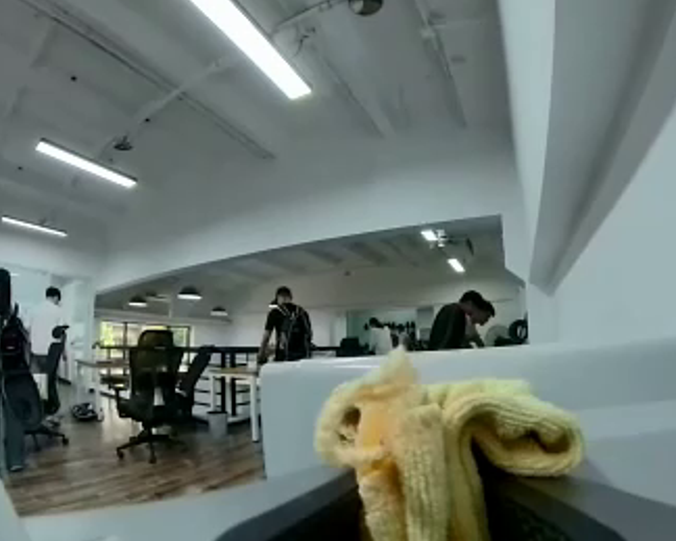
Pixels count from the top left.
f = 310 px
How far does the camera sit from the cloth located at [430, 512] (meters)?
0.066 m.
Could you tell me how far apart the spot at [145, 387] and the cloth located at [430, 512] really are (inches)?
139.3 in.
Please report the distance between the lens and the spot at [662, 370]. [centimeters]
7.6 cm.
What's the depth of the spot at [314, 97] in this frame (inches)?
119.6 in.
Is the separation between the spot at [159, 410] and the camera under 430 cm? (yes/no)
Yes.
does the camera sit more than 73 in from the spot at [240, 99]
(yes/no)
Yes.
